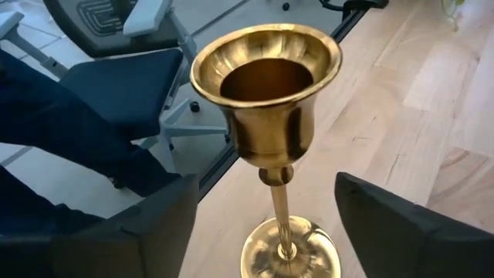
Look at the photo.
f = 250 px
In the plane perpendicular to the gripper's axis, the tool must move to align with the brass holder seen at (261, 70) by 0.6 cm left and 4.9 cm up.
